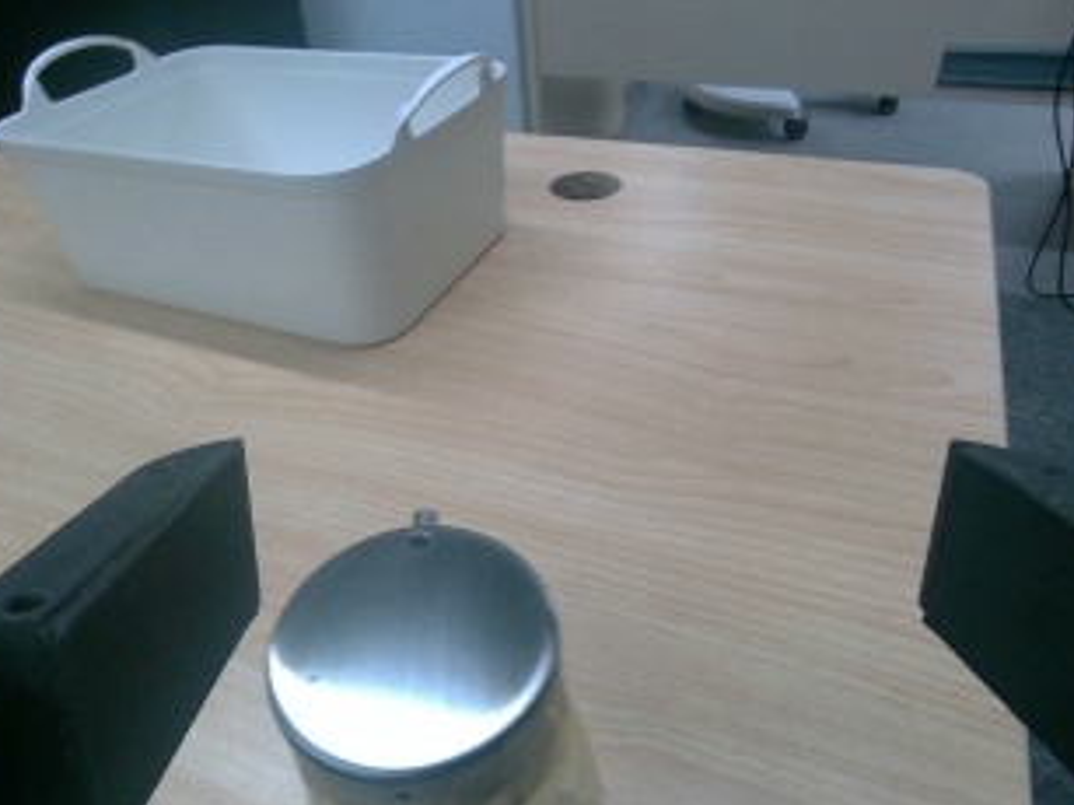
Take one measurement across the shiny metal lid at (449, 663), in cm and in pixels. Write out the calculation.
Physical size: about 4.7 cm
Endpoints: (287, 737), (555, 616)
Apparent size = sqrt((555 - 287)^2 + (737 - 616)^2) = 294 px
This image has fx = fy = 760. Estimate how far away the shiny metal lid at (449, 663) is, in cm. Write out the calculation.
Depth = focal length * physical size / apparent size = 760 * 4.7 / 294 = 12.1 cm
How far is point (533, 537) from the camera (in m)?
0.285
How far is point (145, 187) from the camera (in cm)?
37.4
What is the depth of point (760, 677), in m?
0.236
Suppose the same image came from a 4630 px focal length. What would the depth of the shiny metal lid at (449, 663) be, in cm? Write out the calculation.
Depth = focal length * physical size / apparent size = 4630 * 4.7 / 294 = 74.0 cm
